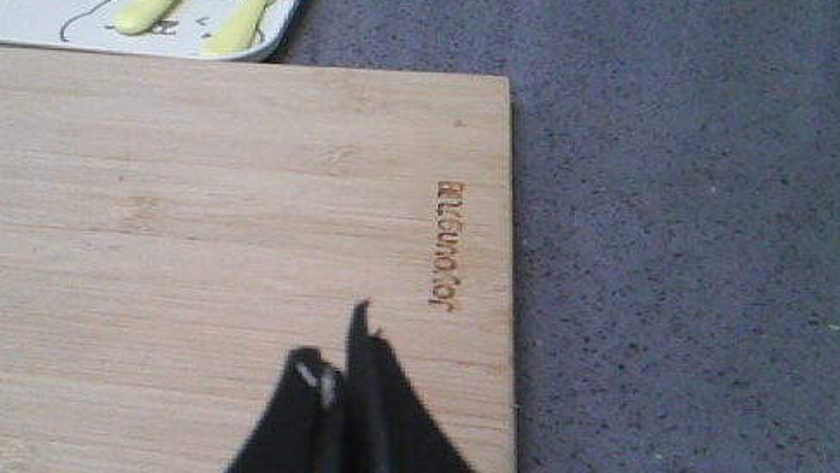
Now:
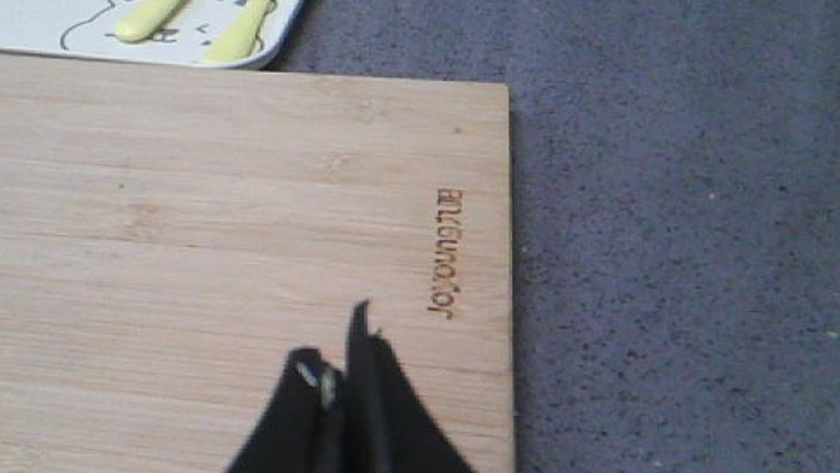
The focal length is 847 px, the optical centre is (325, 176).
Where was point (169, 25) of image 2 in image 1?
[169, 17]
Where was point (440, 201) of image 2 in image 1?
[441, 193]
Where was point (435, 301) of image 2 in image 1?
[436, 293]
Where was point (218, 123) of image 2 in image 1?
[218, 115]
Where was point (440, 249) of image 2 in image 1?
[441, 242]
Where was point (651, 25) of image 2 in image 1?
[652, 17]
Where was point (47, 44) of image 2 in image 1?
[46, 36]
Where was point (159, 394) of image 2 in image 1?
[159, 386]
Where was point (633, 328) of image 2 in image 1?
[635, 321]
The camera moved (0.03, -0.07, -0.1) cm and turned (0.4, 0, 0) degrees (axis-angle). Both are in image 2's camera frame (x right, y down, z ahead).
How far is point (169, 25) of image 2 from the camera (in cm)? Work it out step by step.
Same point in image 1: (169, 17)
Lens distortion: small
Without the rotation = (169, 17) rotated by (-0.4, 0, 0) degrees = (169, 23)
Parallax in y = 23 - 25 = -2 px, too small to triangulate
Estimated depth: about 49.2 cm
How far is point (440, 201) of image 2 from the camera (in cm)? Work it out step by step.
Same point in image 1: (441, 193)
Lens distortion: small
Without the rotation = (441, 193) rotated by (-0.4, 0, 0) degrees = (441, 199)
Parallax in y = 199 - 201 = -2 px, too small to triangulate
Estimated depth: about 33.7 cm
